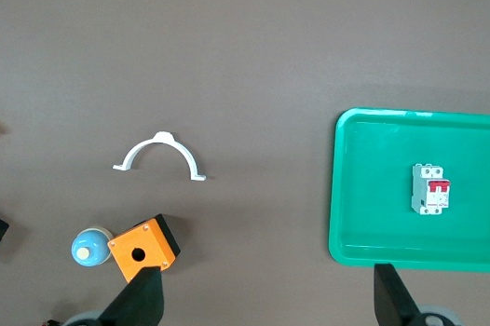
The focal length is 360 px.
1. After a 20cm push forward along its pointing axis, is the end effector still shy of the breaker at <429, 184>?
yep
2. How much do the fingers need to go left or right to get in line with the breaker at <429, 184>?
Seen from the wrist camera, the breaker at <429, 184> is offset from the fingertips by 22.5cm to the right.
